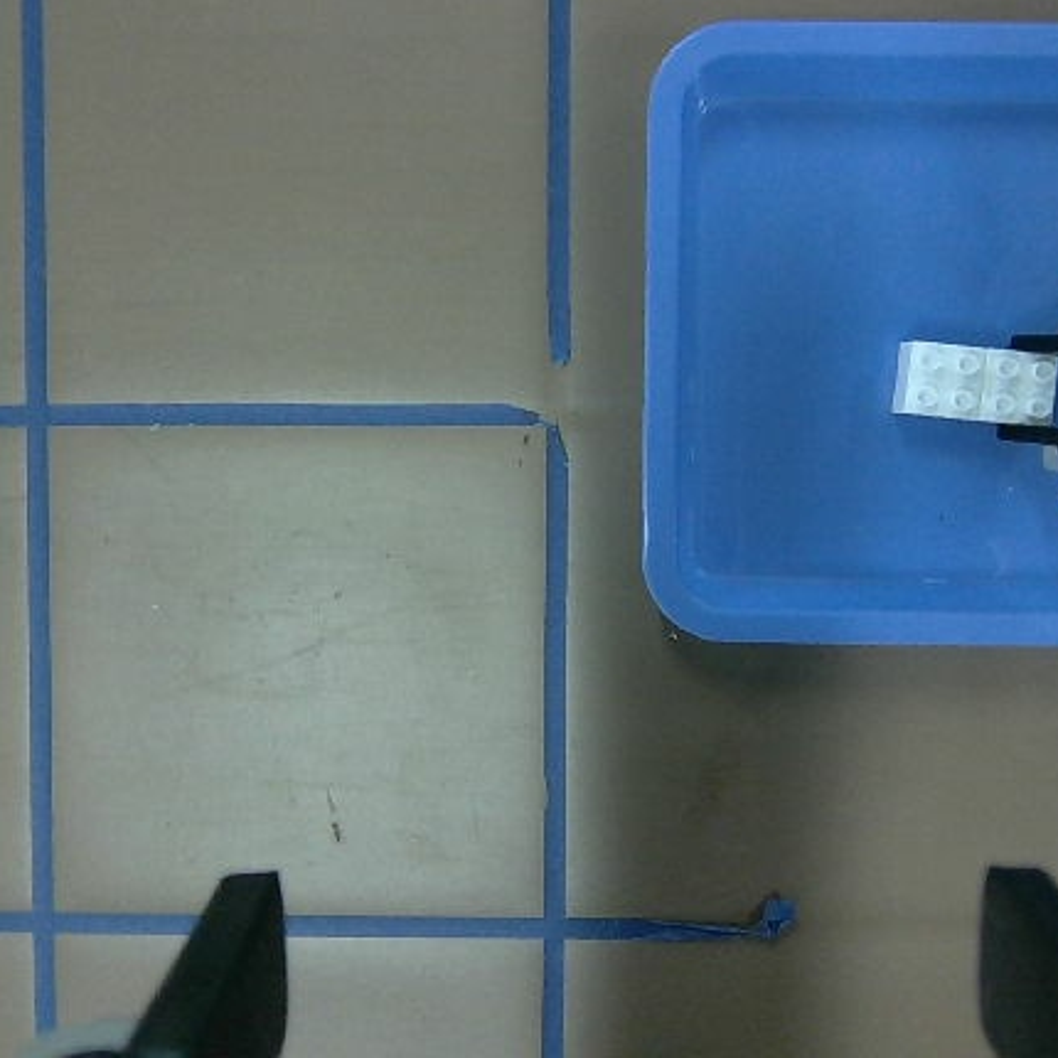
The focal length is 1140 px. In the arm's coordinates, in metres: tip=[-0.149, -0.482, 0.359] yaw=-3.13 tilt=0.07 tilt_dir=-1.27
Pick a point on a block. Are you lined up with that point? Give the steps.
Block: at (968, 382)
Spot straight below the gripper: (593, 564)
Offset right in the picture ≈ 0.165 m
Offset up in the picture ≈ 0.082 m
Picture right, in the arm's axes = (cos(yaw), sin(yaw)) = (cos(-3.13), sin(-3.13)) = (-1.000, -0.012)
Picture up, in the arm's axes = (-sin(yaw), cos(yaw)) = (0.012, -1.000)
Move = offset right × picture right + offset up × picture up = 0.165 × (-1.000, -0.012) + 0.082 × (0.012, -1.000) = (-0.164, -0.084) m
Target = tip + move = (-0.149, -0.482) + (-0.164, -0.084) = (-0.313, -0.566) m
Distance to move = √((-0.164)² + (-0.084)²) = 0.184 m
Lined up (within 0.02 m)? 0.184 ≥ 0.02, so no
